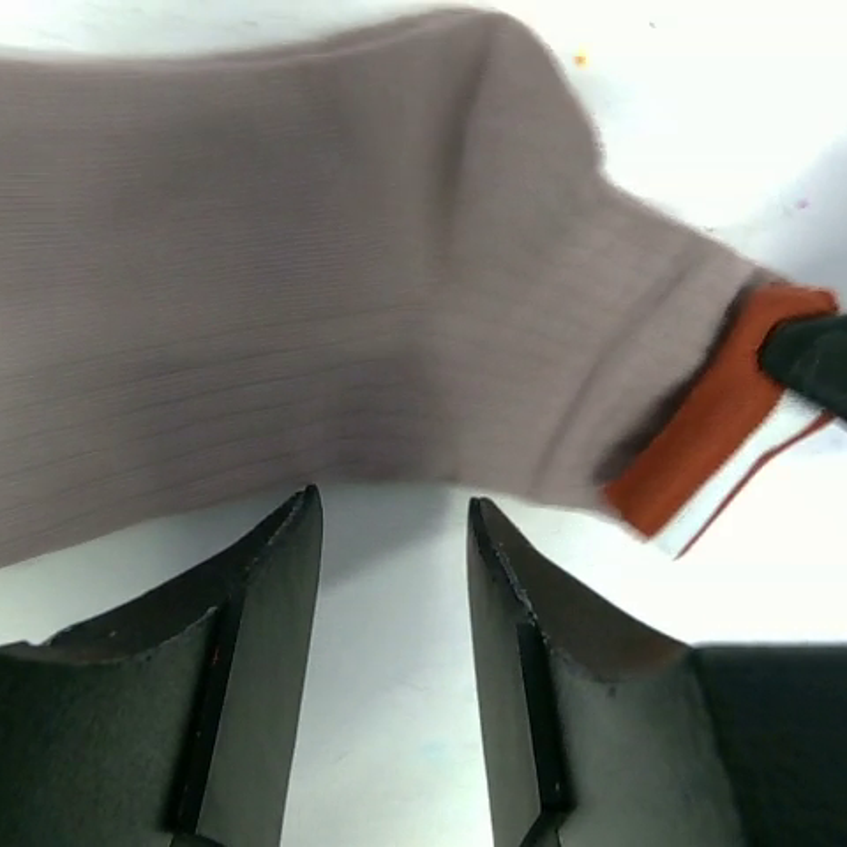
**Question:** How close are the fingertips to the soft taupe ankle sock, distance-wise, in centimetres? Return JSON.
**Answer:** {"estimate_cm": 6.4}

